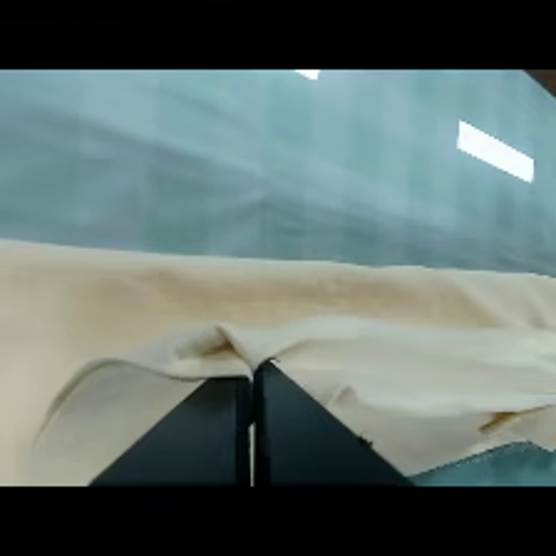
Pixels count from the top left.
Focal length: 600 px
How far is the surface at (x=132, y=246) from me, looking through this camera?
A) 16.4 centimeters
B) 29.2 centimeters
B
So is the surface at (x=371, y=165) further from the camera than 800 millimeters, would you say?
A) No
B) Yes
A
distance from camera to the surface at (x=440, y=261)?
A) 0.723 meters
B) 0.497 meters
B
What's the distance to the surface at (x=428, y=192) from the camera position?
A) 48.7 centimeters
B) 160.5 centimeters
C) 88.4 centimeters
A
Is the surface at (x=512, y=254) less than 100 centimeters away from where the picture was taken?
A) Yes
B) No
A
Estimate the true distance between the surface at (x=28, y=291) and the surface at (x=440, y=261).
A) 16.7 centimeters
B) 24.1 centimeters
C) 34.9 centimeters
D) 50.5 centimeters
C
